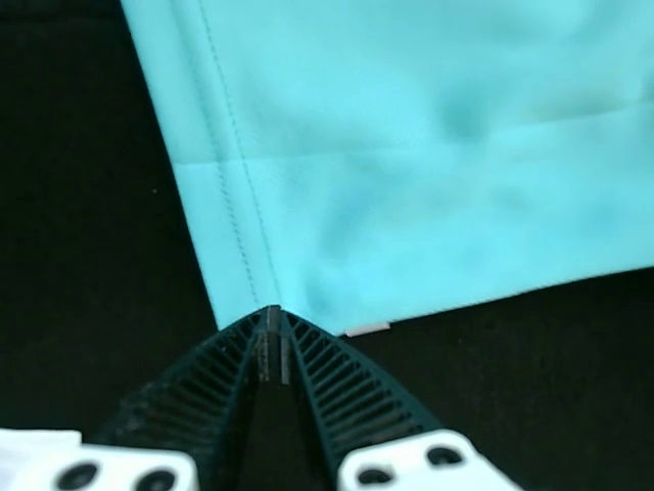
Input: Distance of the spot at pixel (576, 387) from camera < 0.3 m?
Output: Yes.
Input: What's the range from the camera to the spot at pixel (530, 383)? Tell me briefly.
Output: Somewhere near 0.176 m.
Input: How far away from the viewer does the spot at pixel (146, 323) sit? Tell me briefly.
Output: Approximately 0.168 m.
Input: What is the distance between the camera and the spot at pixel (386, 118)? Tell me briefly.
Output: Depth: 0.159 m.
Input: Is the spot at pixel (427, 46) less than 0.2 m out from the lens?
Output: Yes.
Input: Tell me the distance between the camera and the spot at pixel (601, 73). Tell me briefly.
Output: 0.166 m, roughly.
